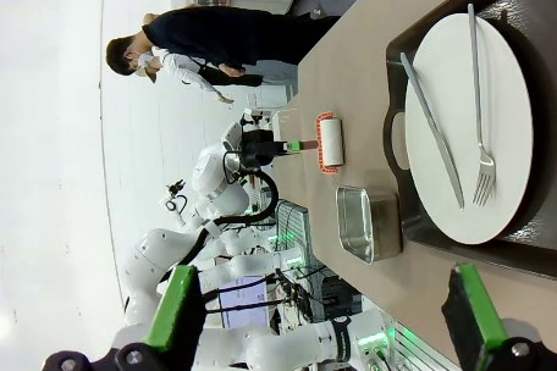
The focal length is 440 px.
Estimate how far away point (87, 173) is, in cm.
365.6
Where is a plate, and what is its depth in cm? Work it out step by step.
Location: (442, 61)
Opposite edges: (469, 33), (469, 243)
Apparent span = 243 − 33 = 210 px
Real span ≈ 23.5 cm
Distance = focal length × real span / apparent span = 440 × 23.5 / 210 = 49.2 cm
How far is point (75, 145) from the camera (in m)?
3.617
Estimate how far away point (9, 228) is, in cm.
338.7
